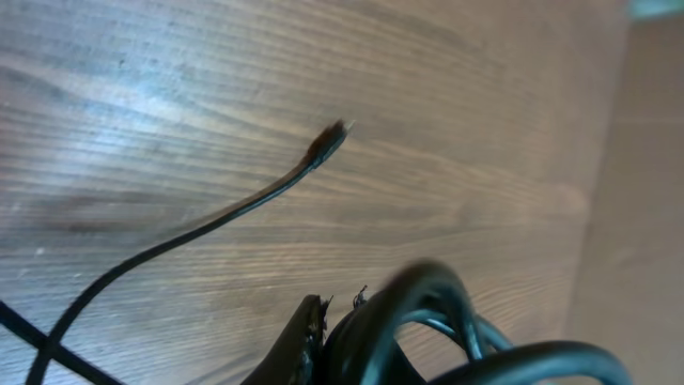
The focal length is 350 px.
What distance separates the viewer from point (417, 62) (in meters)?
0.307

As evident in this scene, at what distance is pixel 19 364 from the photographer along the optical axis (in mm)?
162

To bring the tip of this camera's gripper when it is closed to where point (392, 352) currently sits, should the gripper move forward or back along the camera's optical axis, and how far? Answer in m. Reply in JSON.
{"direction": "back", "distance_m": 0.031}

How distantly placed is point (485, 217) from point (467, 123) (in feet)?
0.430

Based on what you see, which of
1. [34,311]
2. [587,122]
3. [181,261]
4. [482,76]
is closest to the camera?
[34,311]

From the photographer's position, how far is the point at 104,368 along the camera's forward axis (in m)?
0.185

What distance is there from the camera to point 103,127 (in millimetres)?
167

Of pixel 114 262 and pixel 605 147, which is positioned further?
pixel 605 147

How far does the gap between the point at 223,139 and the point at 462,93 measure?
0.257 m

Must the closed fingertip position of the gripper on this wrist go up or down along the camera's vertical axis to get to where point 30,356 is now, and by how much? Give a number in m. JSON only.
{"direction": "down", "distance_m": 0.044}

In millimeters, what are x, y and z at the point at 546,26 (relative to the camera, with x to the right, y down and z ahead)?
(274, -225, 463)

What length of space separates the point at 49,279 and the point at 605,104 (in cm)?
87.8

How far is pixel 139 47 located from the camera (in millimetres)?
172

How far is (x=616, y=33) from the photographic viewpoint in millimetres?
658

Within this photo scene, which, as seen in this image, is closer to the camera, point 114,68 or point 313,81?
point 114,68

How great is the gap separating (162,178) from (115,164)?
0.076ft

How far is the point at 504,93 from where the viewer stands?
0.418 metres

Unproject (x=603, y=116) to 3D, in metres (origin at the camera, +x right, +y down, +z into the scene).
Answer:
(0.525, -0.156, 0.693)

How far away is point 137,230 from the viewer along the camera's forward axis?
7.25 inches

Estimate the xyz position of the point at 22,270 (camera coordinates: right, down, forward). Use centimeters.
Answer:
(-14.6, 3.5, 15.7)

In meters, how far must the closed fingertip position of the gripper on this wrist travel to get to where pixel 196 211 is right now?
0.139

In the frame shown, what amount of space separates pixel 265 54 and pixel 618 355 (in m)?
0.867

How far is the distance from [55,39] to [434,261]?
0.349m

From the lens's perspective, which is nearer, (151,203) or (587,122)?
(151,203)

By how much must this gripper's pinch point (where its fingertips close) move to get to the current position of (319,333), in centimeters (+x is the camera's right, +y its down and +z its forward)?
(-0.4, -0.2, -1.8)

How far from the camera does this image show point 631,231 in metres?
0.685

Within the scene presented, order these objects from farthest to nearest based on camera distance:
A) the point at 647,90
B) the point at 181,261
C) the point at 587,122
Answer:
the point at 647,90
the point at 587,122
the point at 181,261
